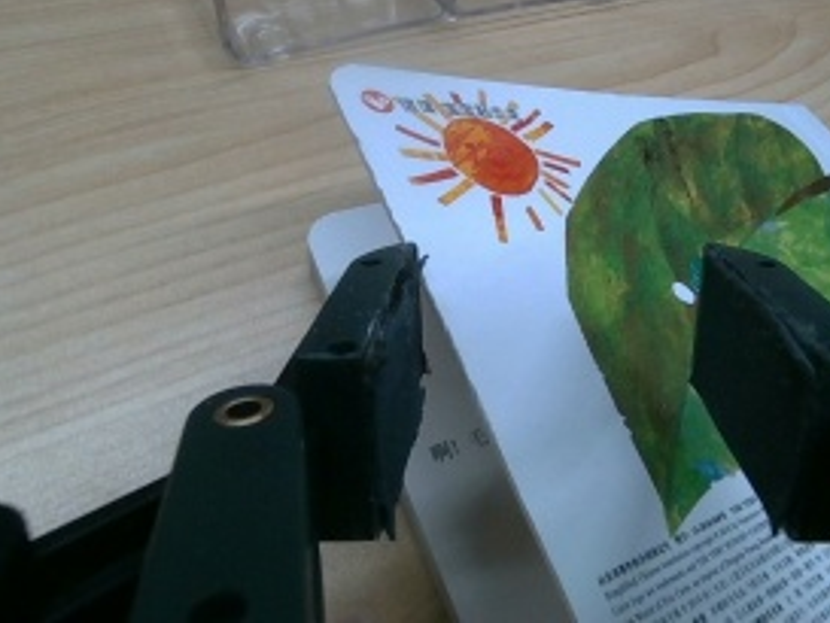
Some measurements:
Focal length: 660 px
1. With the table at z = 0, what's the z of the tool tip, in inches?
The drop is 2.0 inches.
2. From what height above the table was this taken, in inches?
The camera is at 5.6 inches.
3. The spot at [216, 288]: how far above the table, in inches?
It's 0.0 inches up.
